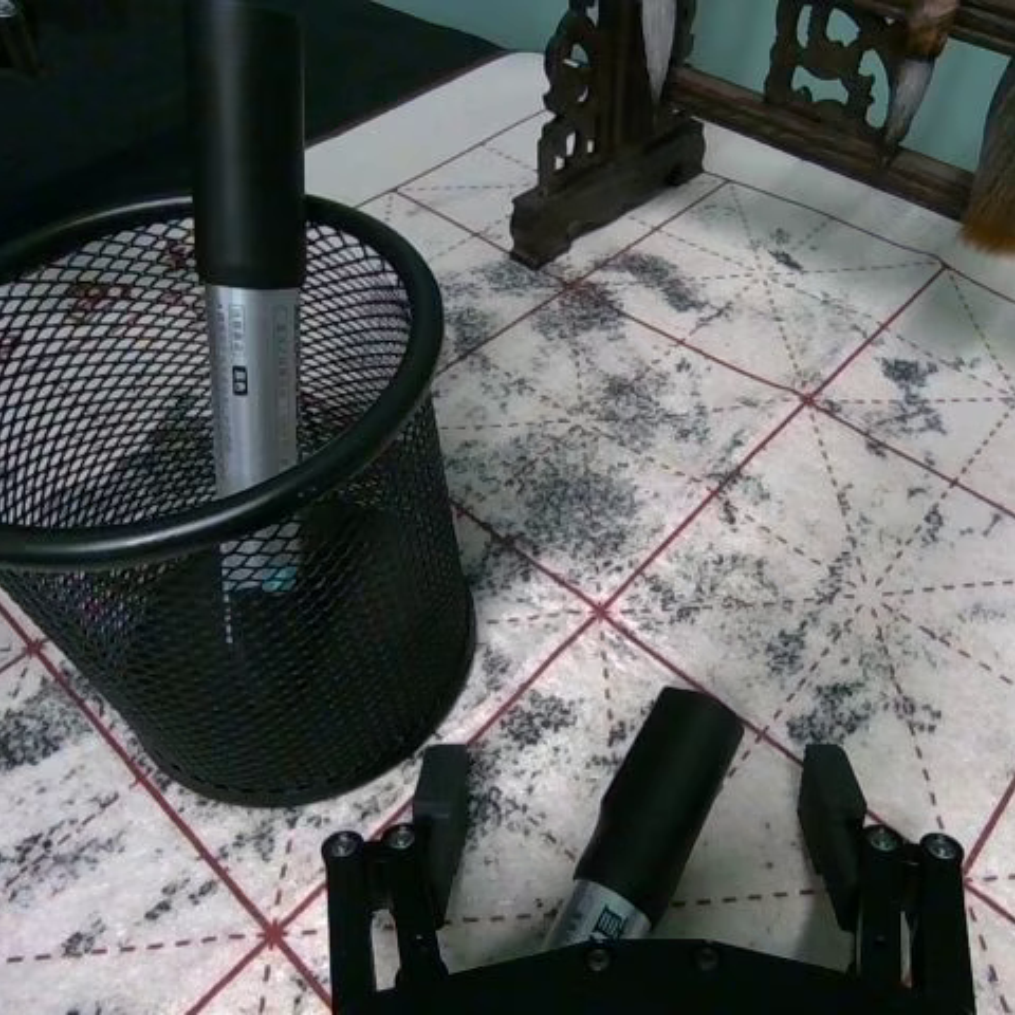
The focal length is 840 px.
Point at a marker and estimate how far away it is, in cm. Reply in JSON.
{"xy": [658, 764], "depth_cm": 16.8}
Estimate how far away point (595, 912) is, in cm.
15.1
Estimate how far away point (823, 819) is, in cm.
14.5
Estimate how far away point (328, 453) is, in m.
0.11
